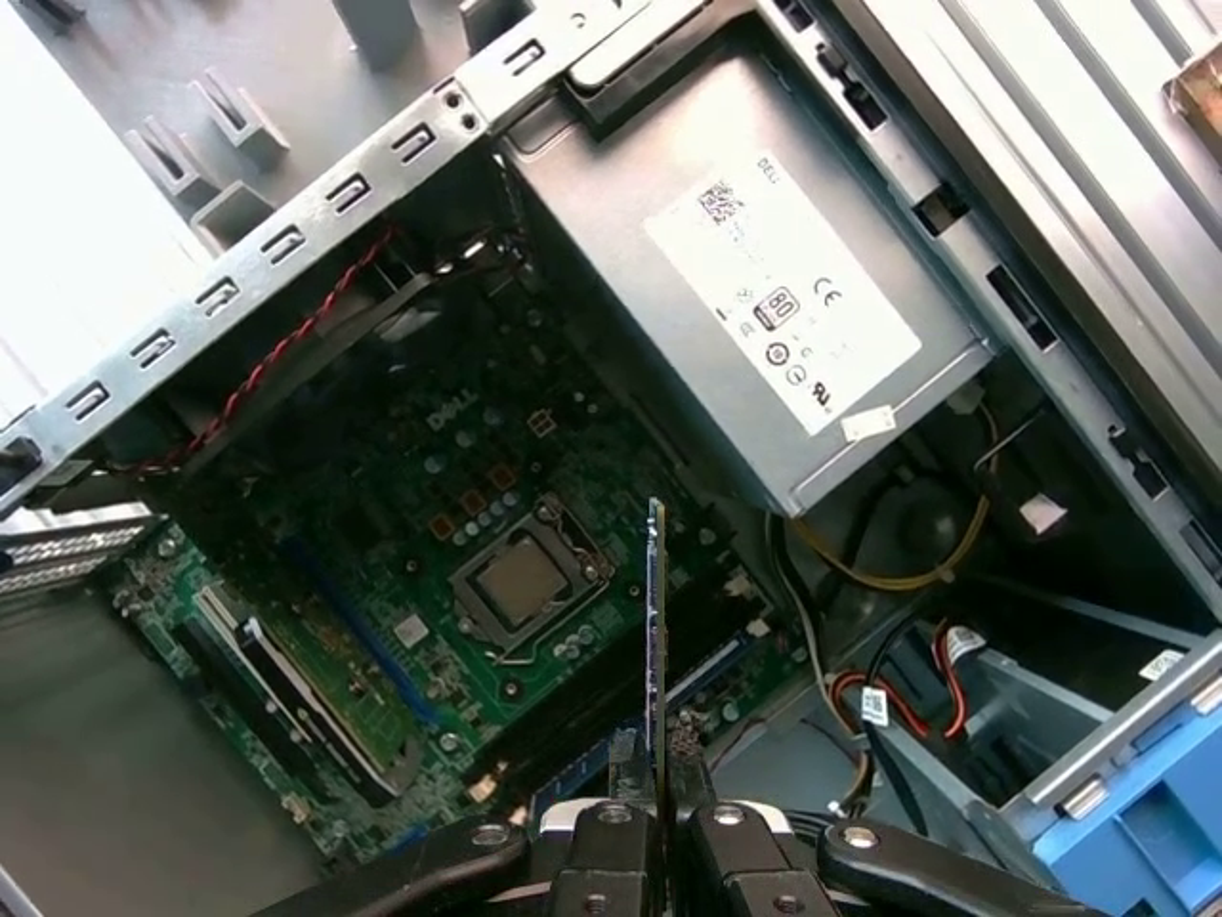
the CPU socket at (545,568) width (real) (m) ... 0.047
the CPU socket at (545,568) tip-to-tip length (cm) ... 6.9
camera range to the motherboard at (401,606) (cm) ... 35.7
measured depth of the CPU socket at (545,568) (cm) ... 35.3
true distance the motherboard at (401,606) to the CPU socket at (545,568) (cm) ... 7.1
